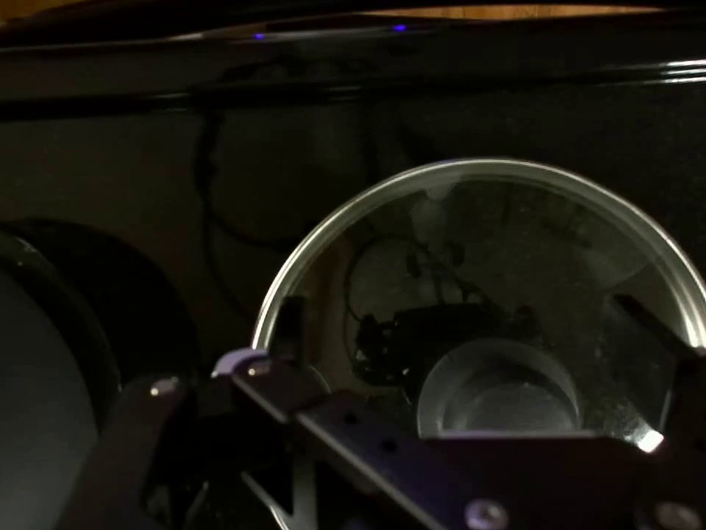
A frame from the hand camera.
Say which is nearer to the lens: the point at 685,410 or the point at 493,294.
the point at 685,410
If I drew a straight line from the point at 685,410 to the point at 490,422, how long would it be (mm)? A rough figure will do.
approximately 81 mm
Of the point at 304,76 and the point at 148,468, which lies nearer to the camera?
the point at 148,468
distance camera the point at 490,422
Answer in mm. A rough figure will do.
approximately 170 mm
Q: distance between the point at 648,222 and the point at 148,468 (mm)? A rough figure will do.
approximately 196 mm
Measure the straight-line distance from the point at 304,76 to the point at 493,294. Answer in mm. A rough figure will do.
approximately 119 mm
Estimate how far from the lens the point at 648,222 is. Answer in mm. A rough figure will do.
approximately 207 mm
